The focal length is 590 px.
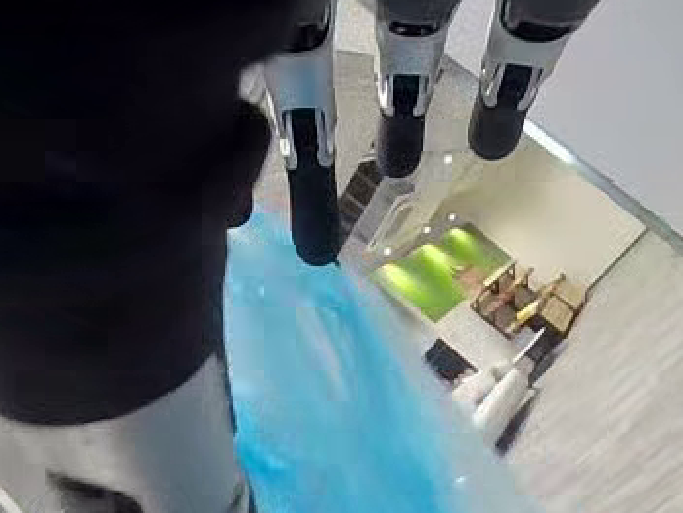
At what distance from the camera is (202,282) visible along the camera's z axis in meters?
0.063

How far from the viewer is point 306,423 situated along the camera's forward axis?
0.596 feet

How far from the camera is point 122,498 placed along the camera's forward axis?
0.093 metres

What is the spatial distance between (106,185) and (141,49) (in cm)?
1.1

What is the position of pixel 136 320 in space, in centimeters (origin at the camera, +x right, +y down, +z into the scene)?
(-2.1, 0.7, 6.0)

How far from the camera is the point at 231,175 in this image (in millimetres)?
58

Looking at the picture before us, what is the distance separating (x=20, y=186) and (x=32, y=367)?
2.1 centimetres

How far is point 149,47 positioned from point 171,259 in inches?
0.78

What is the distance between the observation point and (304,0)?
0.064 metres

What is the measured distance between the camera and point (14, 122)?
0.045 metres

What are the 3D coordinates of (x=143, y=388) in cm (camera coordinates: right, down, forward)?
(-2.3, 1.5, 6.7)

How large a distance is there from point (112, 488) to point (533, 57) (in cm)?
14.5

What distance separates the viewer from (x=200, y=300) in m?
0.064

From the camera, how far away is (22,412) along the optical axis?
64 mm

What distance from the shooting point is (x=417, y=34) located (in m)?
0.169

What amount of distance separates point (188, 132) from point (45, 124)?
11 mm

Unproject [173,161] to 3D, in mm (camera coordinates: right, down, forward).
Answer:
(-15, -8, 53)
